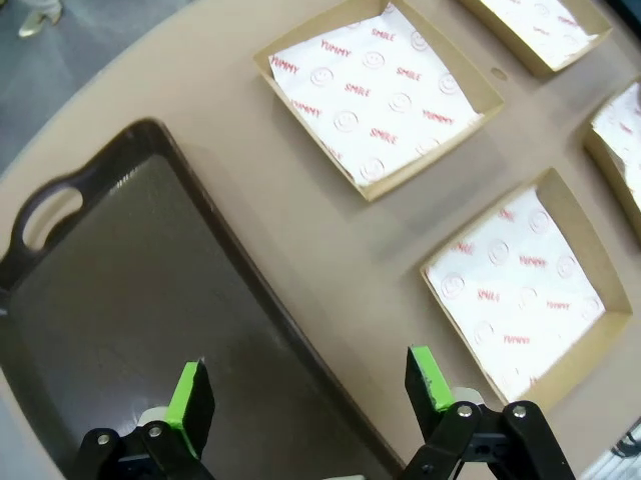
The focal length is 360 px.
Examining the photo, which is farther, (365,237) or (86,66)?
(86,66)

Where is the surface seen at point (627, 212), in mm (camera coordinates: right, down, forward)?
(283, -32, 239)

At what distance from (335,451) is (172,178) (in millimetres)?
246

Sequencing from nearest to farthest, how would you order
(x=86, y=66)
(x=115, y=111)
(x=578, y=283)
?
(x=578, y=283) < (x=115, y=111) < (x=86, y=66)

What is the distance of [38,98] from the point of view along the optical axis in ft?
3.55

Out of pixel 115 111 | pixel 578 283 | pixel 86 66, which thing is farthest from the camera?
pixel 86 66

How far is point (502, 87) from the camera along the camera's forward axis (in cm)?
26.4

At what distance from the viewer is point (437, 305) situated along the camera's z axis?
25.2 centimetres

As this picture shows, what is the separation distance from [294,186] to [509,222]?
0.536 ft

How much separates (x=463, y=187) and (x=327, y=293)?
13.0cm

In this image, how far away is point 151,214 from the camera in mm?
269

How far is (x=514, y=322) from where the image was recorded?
242mm

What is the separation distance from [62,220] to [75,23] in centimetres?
149.5

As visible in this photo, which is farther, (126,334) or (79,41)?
(79,41)

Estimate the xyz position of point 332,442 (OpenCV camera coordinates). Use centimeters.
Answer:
(1.3, 14.6, 24.4)

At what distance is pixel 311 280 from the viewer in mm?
260

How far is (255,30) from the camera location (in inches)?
11.19

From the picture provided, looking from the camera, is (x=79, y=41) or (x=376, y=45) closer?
(x=376, y=45)

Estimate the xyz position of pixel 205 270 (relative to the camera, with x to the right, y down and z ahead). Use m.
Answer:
(-0.080, 0.017, 0.260)

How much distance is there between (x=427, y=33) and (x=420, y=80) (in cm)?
4.4

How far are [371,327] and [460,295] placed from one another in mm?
68

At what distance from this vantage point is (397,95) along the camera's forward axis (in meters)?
0.26

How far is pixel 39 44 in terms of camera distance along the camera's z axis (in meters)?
1.12
